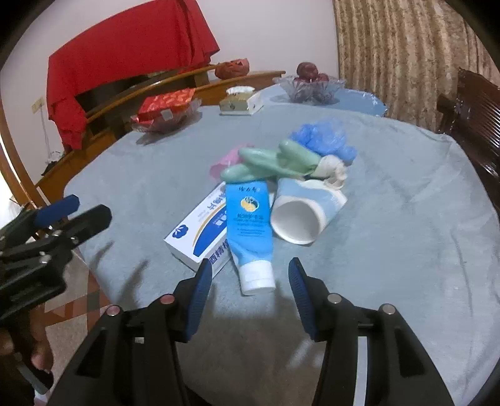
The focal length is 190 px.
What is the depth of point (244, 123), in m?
0.47
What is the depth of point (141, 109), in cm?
52.5
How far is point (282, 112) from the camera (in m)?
0.48
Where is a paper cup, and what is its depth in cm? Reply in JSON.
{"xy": [304, 206], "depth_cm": 15.9}
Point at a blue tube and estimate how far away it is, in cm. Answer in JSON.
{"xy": [247, 200], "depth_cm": 19.5}
